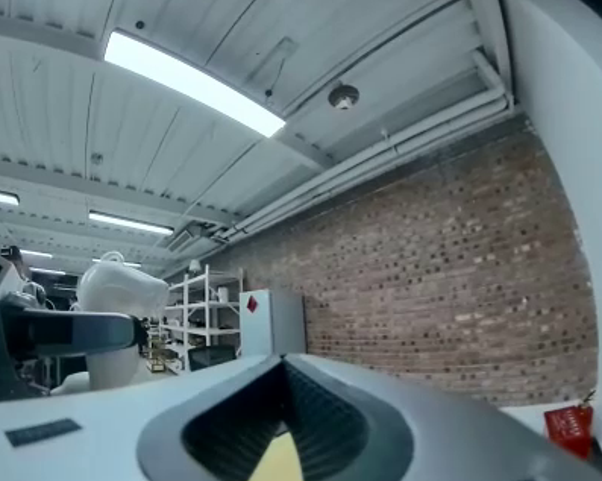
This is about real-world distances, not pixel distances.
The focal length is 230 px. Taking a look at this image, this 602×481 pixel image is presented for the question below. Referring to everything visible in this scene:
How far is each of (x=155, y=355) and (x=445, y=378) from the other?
5.406 meters

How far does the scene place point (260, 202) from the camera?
10.557 ft

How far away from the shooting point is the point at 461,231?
1614 millimetres

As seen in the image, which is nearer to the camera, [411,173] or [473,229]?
[473,229]

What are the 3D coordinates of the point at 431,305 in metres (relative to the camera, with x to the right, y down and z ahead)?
(1.048, 0.521, 1.684)

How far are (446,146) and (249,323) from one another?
2514 mm

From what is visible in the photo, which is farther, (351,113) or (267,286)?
(267,286)

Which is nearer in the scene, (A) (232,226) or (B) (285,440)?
(B) (285,440)

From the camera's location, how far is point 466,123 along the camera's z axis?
1.400 meters

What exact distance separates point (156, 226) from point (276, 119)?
236.3 cm

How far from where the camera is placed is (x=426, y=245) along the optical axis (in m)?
1.789

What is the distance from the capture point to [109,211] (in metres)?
2.885

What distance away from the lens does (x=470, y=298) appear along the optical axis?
1492mm

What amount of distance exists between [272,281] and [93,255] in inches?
181.25

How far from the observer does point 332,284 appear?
2.353 meters

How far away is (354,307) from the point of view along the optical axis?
2144 millimetres

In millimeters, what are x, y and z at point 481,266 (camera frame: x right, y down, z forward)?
(1348, 193, 1477)

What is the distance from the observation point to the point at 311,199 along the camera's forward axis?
2.476 m

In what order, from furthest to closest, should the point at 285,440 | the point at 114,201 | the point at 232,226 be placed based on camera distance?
the point at 232,226 → the point at 114,201 → the point at 285,440

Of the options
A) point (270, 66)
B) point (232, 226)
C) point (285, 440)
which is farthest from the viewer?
point (232, 226)

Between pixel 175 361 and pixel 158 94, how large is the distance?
4297mm

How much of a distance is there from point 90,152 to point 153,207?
104.2 centimetres

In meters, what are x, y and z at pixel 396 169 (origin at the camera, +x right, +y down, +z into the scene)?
(0.918, -0.678, 2.066)
